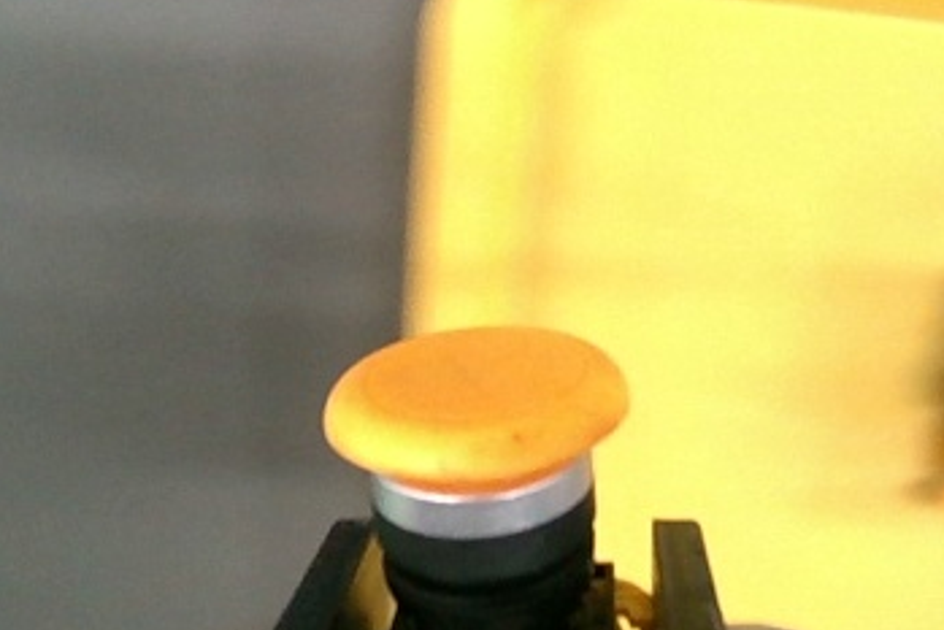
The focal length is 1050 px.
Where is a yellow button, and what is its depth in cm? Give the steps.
Position in the image: (480, 409)
Opposite edges: (325, 410), (626, 410)
Size in the image = 626 - 325 = 301 px
Actual size: about 4.1 cm
Depth = focal length * actual size / size in the image = 1050 * 4.1 / 301 = 14.3 cm
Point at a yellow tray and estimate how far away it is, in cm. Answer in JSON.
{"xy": [731, 144], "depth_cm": 29.6}
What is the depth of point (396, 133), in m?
0.299
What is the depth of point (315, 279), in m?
0.314
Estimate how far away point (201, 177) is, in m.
0.304
